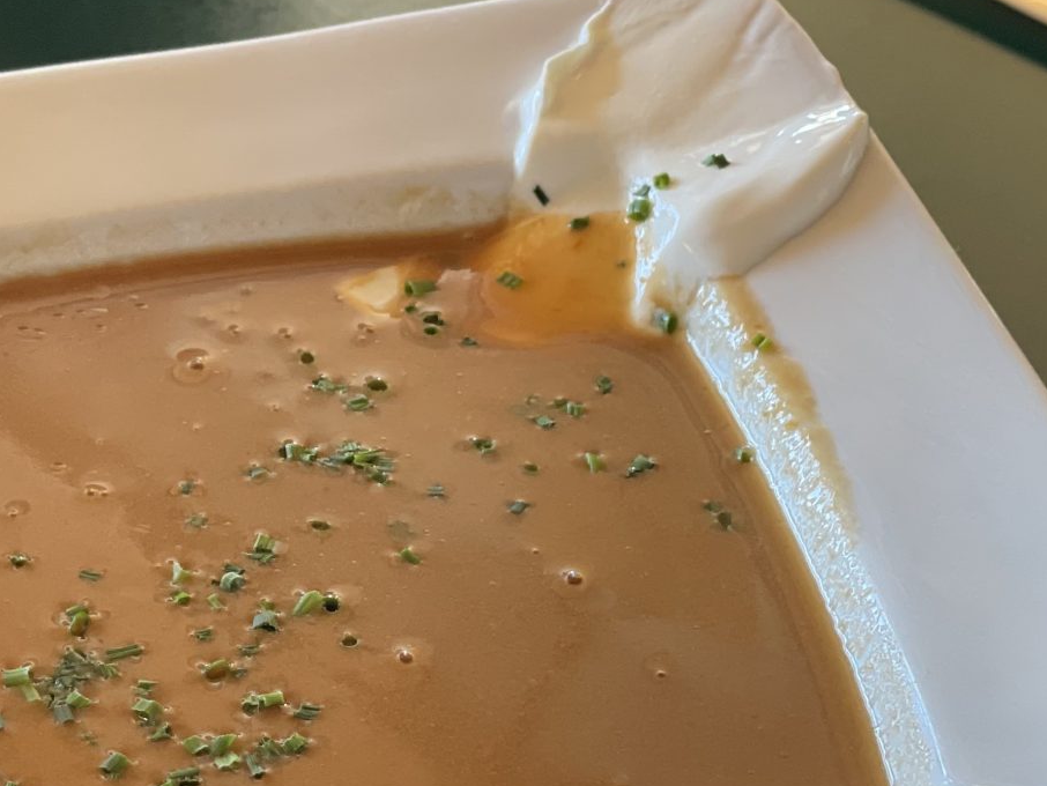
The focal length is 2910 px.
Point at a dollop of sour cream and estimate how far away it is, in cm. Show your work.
Position in the image: (691, 127)
Edges: (517, 118), (867, 141)
Size in the image = sqrt((867 - 517)**2 + (141 - 118)**2) = 351 px
Real size ~ 4.8 cm
Depth = focal length * real size / size in the image = 2910 * 4.8 / 351 = 39.8 cm
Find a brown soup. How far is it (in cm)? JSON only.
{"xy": [265, 595], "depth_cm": 35.7}
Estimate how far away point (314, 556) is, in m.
0.363
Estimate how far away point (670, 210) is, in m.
0.389
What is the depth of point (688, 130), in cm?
39.4
